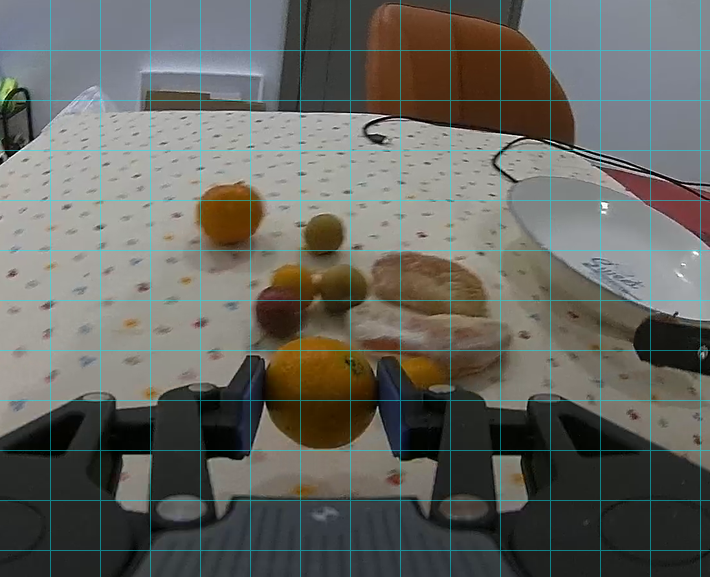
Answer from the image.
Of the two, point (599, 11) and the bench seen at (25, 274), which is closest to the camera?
bench seen at (25, 274)
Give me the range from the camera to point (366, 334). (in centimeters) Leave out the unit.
23.9
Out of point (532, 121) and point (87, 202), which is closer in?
point (87, 202)
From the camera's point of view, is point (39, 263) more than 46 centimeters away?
no
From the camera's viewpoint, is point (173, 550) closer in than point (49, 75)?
yes
